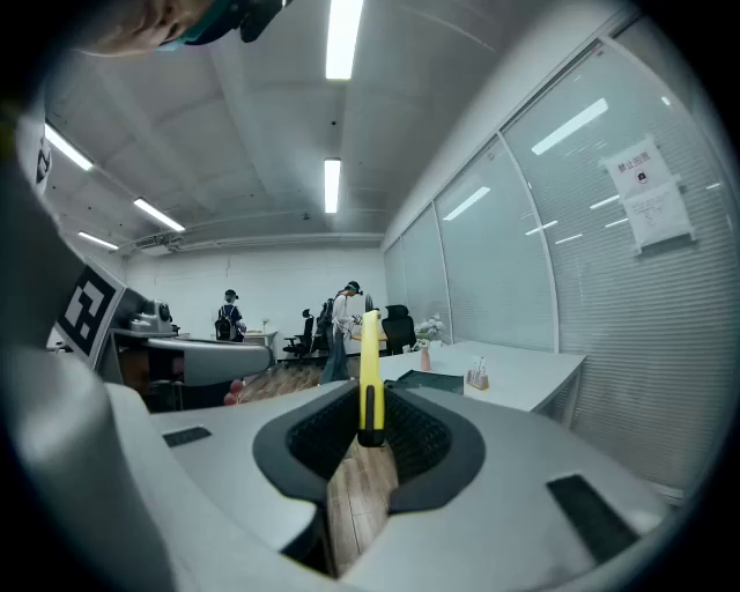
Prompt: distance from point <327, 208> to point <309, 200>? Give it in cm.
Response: 121cm.

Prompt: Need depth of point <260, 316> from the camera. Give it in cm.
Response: 376cm.

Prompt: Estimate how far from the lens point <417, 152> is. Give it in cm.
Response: 222cm.

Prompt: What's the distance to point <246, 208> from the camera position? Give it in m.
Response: 3.55m.

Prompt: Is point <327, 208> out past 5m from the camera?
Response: No.

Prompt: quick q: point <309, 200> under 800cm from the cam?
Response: Yes.

